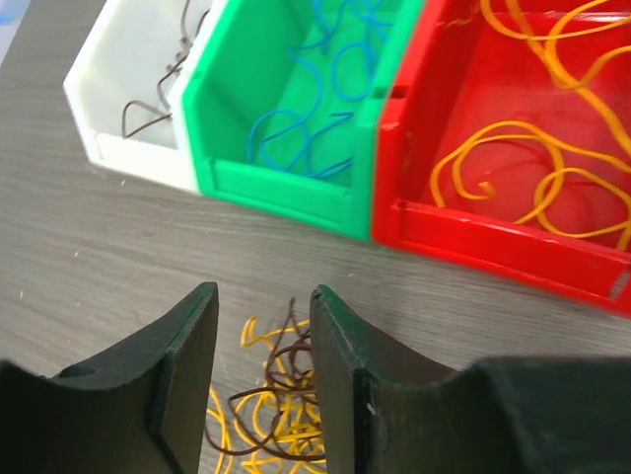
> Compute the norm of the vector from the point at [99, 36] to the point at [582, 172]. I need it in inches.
12.7 inches
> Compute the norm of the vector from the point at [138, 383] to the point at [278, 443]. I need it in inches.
7.9 inches
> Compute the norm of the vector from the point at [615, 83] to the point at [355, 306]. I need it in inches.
7.1 inches
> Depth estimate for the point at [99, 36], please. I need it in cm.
30.0 centimetres
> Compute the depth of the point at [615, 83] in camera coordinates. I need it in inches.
9.5 inches
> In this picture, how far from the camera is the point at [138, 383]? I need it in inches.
2.4 inches
